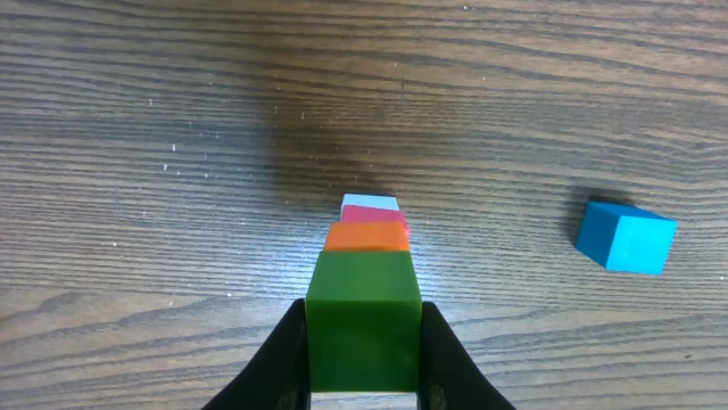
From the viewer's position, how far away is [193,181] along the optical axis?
18.6 cm

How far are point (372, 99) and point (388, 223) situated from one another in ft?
0.238

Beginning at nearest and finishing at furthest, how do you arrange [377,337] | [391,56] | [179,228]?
[377,337], [391,56], [179,228]

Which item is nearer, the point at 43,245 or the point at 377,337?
the point at 377,337

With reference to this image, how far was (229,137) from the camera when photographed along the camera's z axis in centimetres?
18.0

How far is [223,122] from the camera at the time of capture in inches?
7.03

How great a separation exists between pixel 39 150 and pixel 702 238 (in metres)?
0.339

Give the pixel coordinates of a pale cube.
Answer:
(371, 202)

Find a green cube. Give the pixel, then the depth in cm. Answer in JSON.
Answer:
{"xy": [364, 297], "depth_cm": 8.3}

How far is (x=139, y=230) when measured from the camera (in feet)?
0.631

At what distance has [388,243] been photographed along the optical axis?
11.5 centimetres

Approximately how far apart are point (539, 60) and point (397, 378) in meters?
0.156

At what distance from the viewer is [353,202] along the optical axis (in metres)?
0.175

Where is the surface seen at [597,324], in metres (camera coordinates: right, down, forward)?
(0.128, 0.063, 0.203)

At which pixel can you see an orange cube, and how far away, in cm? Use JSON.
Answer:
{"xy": [365, 236], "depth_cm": 12.0}

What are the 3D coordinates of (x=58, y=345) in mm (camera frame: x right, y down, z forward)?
(-174, 78, 210)

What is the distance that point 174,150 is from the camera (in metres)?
0.182

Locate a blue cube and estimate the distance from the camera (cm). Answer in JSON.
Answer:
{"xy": [626, 237], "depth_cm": 16.3}

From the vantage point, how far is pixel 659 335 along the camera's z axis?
20.4 cm

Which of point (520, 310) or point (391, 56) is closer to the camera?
point (391, 56)

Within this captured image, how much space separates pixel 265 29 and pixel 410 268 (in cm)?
13.3
